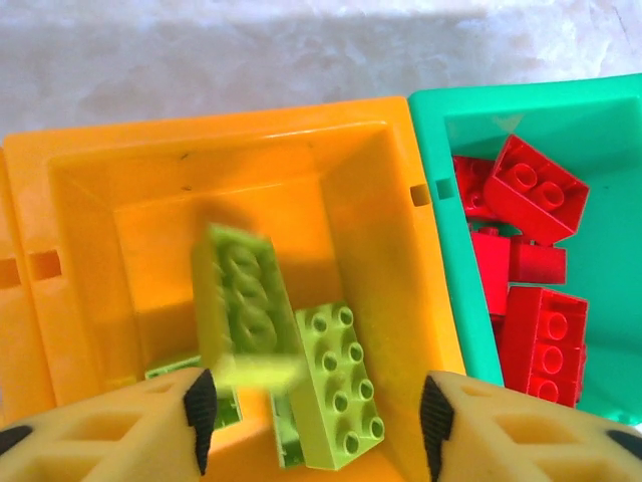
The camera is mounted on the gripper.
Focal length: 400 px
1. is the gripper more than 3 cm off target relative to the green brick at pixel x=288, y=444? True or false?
true
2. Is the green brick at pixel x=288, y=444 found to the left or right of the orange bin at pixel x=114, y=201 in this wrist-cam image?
right
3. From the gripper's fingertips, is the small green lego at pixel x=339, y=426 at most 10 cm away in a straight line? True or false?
true
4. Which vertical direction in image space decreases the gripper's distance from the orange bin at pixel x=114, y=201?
up
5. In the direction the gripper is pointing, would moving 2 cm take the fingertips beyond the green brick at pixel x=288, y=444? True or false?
false
